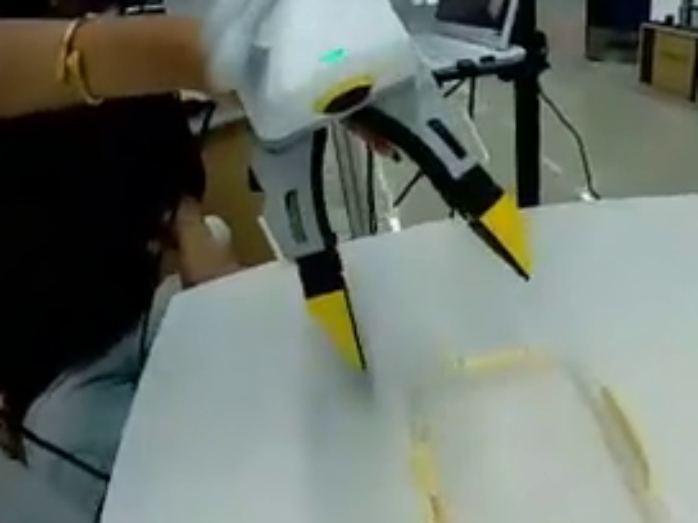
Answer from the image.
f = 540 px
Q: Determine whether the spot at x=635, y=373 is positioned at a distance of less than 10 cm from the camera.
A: No
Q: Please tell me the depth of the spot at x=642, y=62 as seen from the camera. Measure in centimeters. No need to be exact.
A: Approximately 434 cm.
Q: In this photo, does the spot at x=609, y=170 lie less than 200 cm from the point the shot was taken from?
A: No
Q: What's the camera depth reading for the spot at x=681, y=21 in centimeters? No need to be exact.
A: 440 cm.
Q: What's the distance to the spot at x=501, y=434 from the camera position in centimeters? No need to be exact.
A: I'd estimate 27 cm.
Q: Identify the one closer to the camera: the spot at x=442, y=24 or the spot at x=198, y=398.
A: The spot at x=198, y=398 is nearer.
